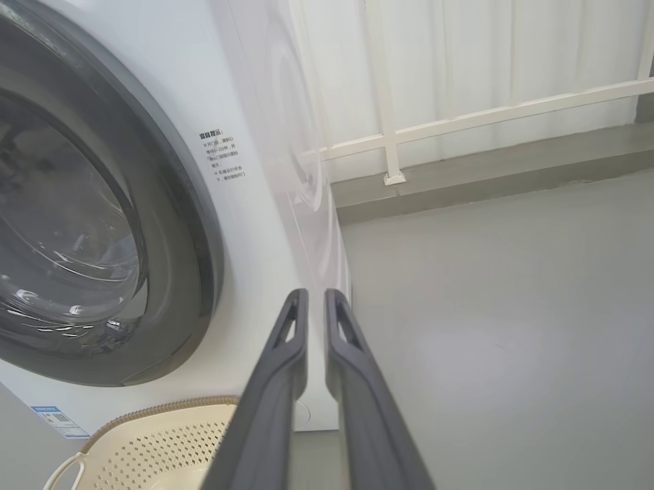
**Please report the distance between the lens and the point at (107, 153).**
Roughly 27.6 cm.

**Camera distance of the point at (195, 286)?**
Looks like 32.6 cm.

**the point at (193, 191) further from lens than the point at (469, 73)**
No

**How far do you reckon the point at (582, 207) is from the point at (107, 153)?**
Approximately 107.8 cm.

**Tell me the distance from the viewpoint to the point at (20, 42).**
Around 22.3 cm.

**Depth of the point at (105, 143) from the viewer?**
Somewhere near 26.8 cm.

**Could you tell me how far apart the point at (469, 73) and the point at (193, 191) really are?**
It's about 100.3 cm.

**what depth is the point at (582, 207) at**
Close to 91.2 cm.

